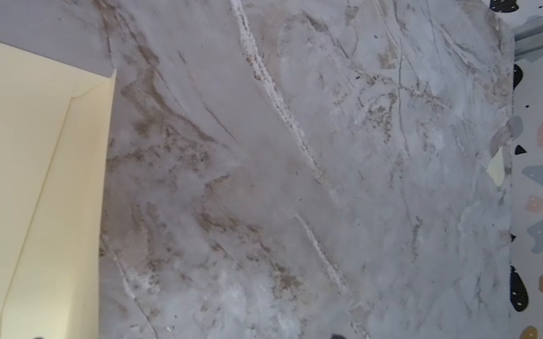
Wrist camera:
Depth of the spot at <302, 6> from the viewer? 25.2 centimeters.
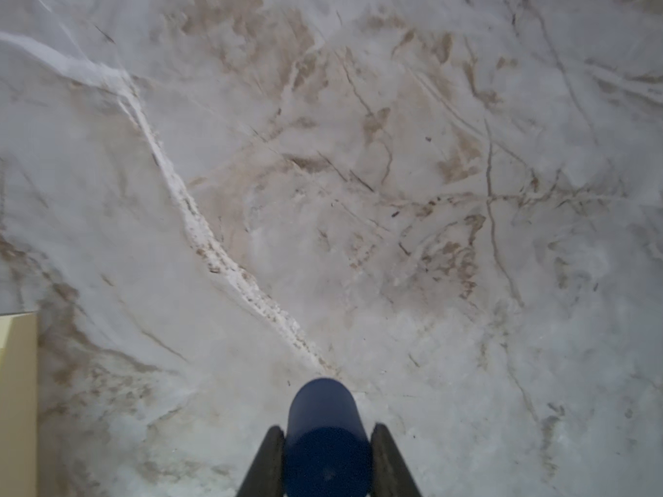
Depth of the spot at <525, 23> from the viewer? 19.8 centimeters.
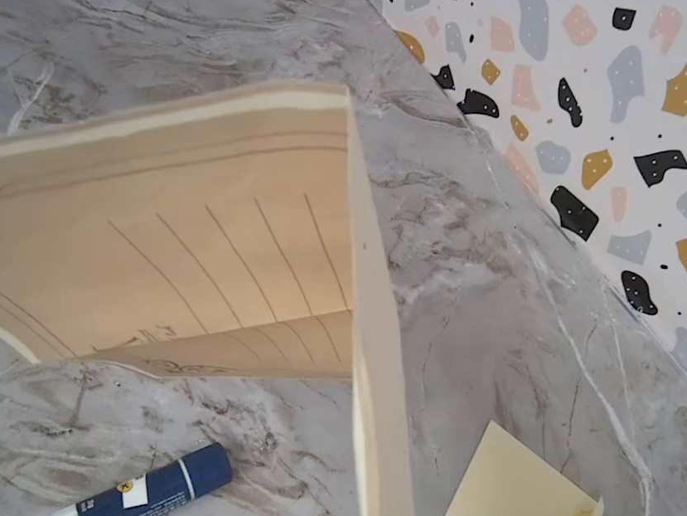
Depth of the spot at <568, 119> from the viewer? 55.0 centimeters.
